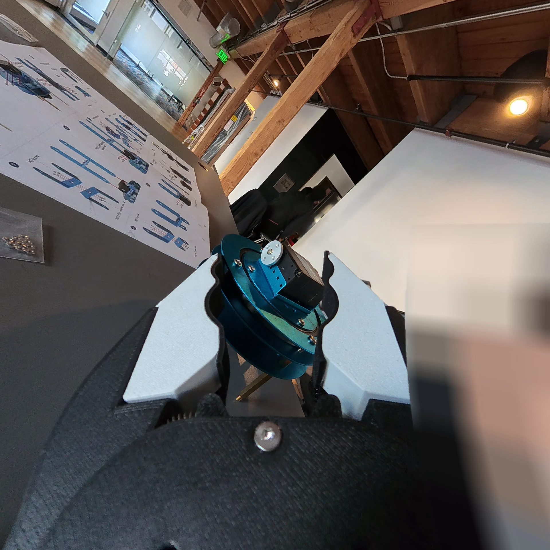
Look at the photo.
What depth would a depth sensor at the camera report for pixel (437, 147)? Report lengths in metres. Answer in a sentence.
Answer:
Pixel (437, 147) has a depth from the camera of 2.57 metres.
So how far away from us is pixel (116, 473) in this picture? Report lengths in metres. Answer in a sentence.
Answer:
Looking through the camera, pixel (116, 473) is about 0.05 metres away.
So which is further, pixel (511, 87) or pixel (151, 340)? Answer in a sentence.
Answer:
In this photo, of pixel (511, 87) and pixel (151, 340), the more distant one is pixel (511, 87).
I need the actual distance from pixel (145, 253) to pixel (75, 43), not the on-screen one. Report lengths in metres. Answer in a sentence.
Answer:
The real-world distance between pixel (145, 253) and pixel (75, 43) is approximately 7.13 metres.
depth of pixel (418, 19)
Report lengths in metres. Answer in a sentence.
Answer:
The distance between the lens and pixel (418, 19) is 2.06 metres.
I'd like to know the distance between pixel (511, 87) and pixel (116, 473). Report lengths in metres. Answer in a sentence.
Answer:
Measured point to point, pixel (511, 87) and pixel (116, 473) are 2.99 metres apart.
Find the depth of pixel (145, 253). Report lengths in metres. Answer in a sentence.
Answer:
The camera sees pixel (145, 253) at a depth of 0.21 metres.
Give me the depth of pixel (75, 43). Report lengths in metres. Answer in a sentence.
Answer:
The estimated depth of pixel (75, 43) from the camera is 4.42 metres.
